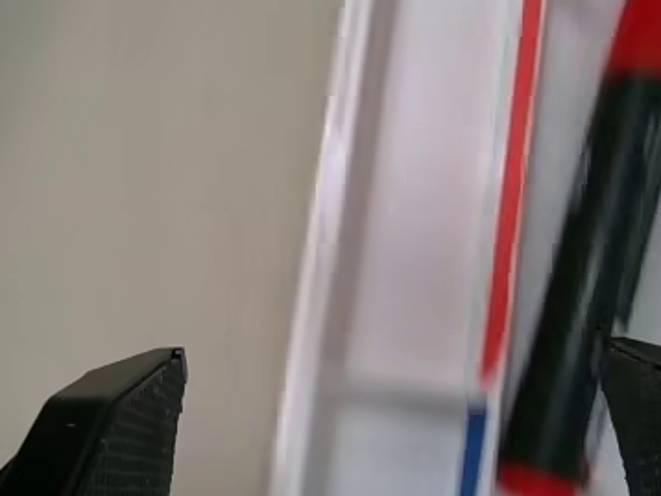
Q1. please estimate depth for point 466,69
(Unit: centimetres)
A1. It's about 15.9 cm away.

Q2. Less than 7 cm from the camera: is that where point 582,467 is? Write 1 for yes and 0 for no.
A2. 0

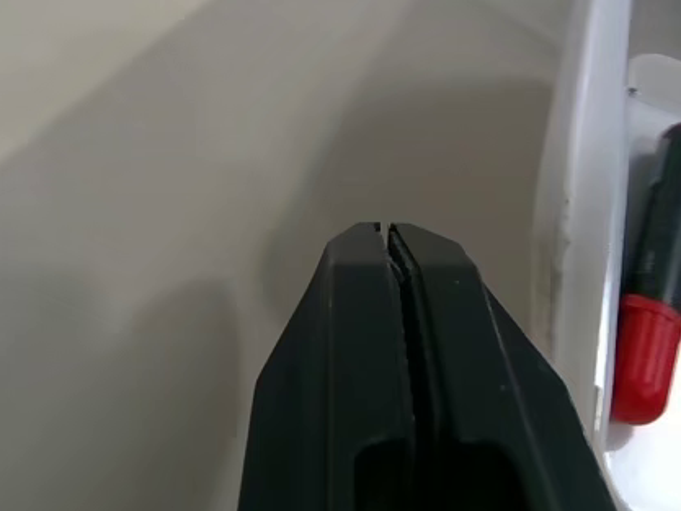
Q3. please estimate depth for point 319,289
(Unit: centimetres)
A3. It's about 7.3 cm away.

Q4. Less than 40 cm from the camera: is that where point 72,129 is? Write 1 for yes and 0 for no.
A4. 1

